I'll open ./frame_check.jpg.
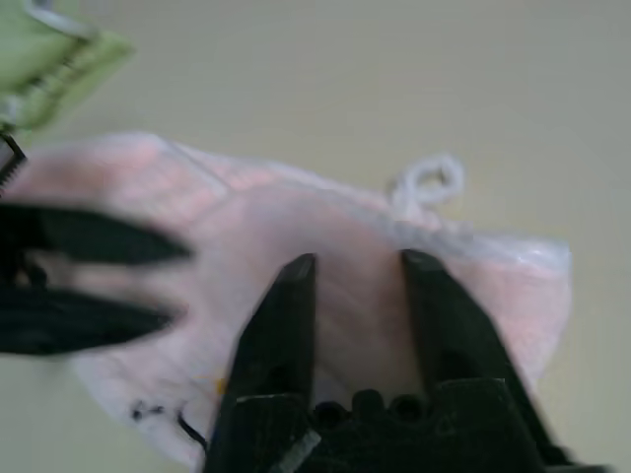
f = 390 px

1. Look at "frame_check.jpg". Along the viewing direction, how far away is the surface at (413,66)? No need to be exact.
22 cm
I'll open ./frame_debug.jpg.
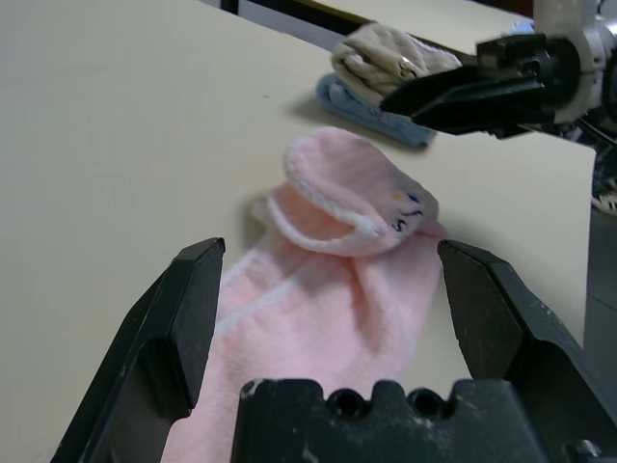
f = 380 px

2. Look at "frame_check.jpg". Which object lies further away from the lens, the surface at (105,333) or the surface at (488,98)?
the surface at (488,98)
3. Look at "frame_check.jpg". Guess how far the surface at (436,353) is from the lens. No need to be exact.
8 cm
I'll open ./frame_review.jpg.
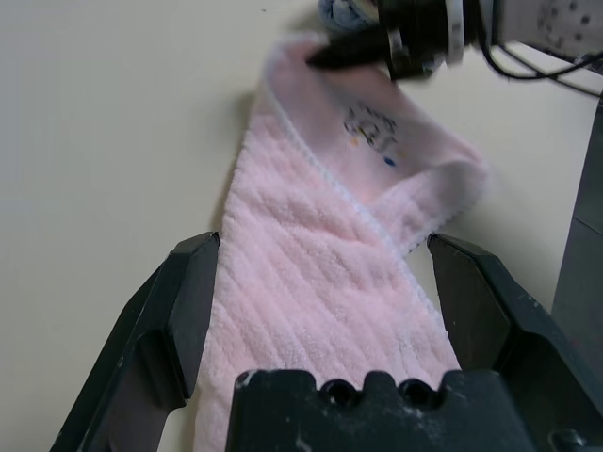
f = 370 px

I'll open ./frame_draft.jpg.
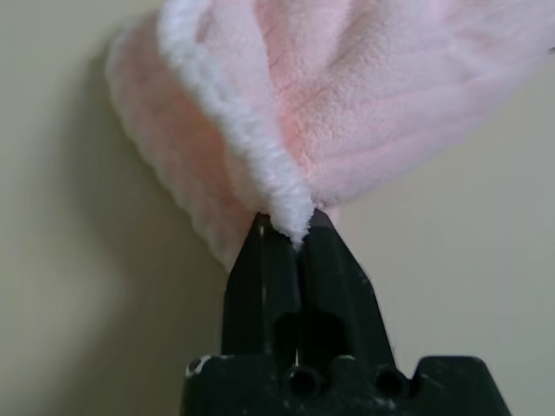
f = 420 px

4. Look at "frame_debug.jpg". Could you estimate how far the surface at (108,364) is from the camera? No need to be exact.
7 cm
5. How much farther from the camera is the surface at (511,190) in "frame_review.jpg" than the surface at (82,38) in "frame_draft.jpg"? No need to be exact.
21 cm
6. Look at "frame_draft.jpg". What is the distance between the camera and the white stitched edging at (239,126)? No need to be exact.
12 cm
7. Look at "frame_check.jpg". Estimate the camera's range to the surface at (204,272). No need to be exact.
17 cm
